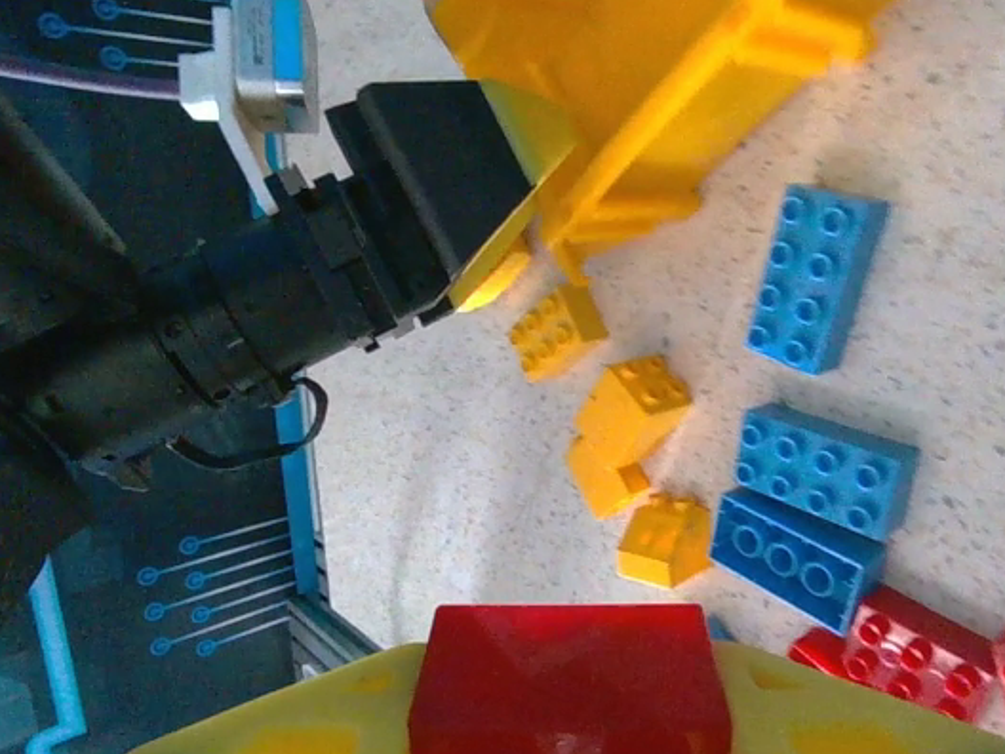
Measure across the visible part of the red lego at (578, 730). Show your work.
Physical span: about 3.1 cm
Edge pixels: (410, 730), (729, 730)
Apparent span = 729 - 410 = 319 px
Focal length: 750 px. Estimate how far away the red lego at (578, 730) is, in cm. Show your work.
Depth = focal length * physical span / apparent span = 750 * 3.1 / 319 = 7.3 cm
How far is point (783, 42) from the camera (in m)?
0.219
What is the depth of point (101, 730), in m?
0.677
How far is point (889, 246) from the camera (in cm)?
26.2
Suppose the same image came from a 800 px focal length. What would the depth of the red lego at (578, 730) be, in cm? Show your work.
Depth = focal length * physical span / apparent span = 800 * 3.1 / 319 = 7.8 cm
